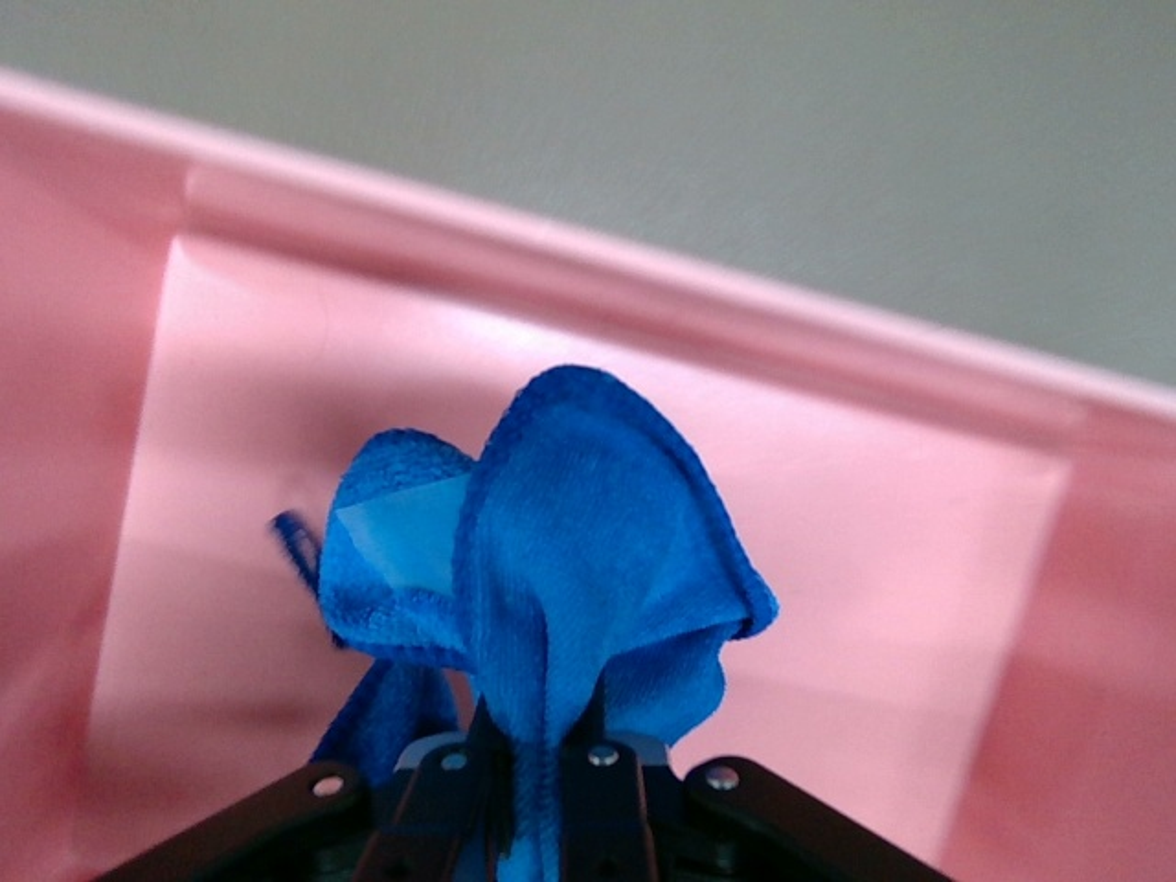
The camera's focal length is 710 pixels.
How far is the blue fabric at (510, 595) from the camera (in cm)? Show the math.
Actual span: about 10.0 cm
Edge pixels: (342, 482), (697, 721)
Span in pixels = sqrt((697 - 342)^2 + (721 - 482)^2) = 428 px
Distance from the camera = focal length * actual span / span in pixels = 710 * 10.0 / 428 = 16.6 cm
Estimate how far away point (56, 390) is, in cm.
18.5
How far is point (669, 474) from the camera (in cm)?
16.5
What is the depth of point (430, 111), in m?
0.21
